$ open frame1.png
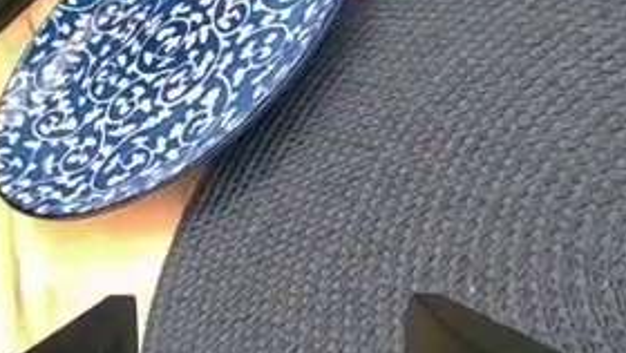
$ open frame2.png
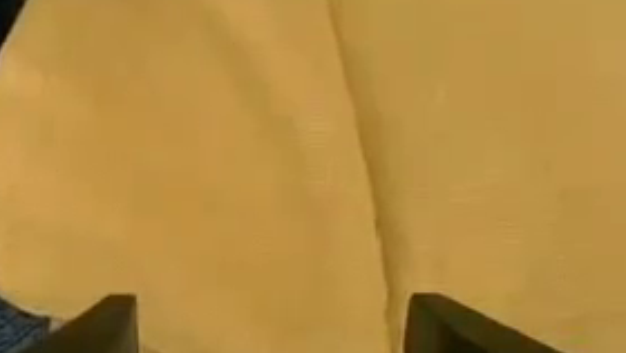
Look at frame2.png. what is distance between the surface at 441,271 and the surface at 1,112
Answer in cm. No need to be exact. It's about 11cm.
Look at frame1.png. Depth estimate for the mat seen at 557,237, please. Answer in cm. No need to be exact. Approximately 20cm.
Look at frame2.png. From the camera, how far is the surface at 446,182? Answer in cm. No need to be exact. It's about 18cm away.
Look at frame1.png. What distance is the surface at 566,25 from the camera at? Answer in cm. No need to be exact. It's 24cm away.
